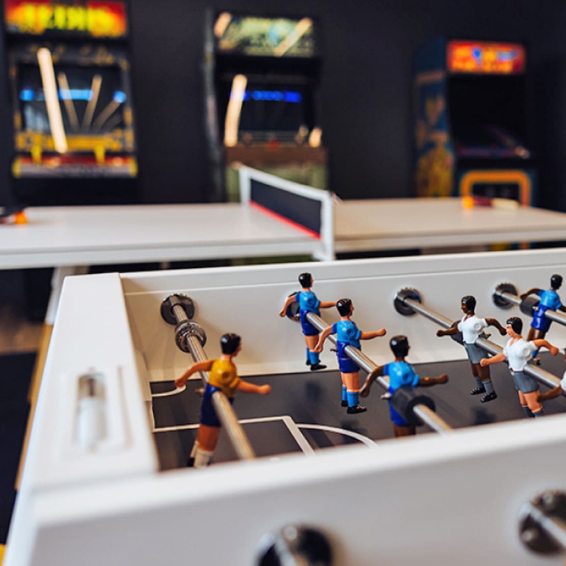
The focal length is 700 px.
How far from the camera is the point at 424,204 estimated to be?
3688 millimetres

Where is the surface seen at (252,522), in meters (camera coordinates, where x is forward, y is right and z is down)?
(0.50, -0.02, 0.17)

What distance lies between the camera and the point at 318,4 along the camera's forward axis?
4990mm

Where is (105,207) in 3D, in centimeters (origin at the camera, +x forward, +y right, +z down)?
(354, -89, -38)

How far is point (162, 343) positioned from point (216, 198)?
3.33m

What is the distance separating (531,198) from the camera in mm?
4847

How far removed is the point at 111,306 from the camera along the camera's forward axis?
984 mm

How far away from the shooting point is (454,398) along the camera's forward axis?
3.42ft

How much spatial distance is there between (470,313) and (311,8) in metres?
4.44

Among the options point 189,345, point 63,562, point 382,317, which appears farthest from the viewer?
point 382,317

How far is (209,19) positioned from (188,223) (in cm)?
202

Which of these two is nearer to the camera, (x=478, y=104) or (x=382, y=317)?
(x=382, y=317)

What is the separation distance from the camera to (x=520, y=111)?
5.01 meters

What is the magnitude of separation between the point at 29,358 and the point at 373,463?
10.4 ft

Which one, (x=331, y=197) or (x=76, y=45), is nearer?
(x=331, y=197)

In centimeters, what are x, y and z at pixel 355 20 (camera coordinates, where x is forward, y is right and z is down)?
(507, 53, -192)

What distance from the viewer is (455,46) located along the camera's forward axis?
4648 millimetres

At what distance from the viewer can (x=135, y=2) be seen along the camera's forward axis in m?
4.69

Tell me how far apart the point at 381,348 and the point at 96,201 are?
344 cm

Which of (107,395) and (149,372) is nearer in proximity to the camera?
(107,395)

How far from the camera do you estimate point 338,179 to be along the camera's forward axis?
5.24 metres

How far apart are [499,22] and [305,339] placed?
16.2 feet

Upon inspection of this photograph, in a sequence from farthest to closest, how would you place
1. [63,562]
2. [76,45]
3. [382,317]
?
1. [76,45]
2. [382,317]
3. [63,562]
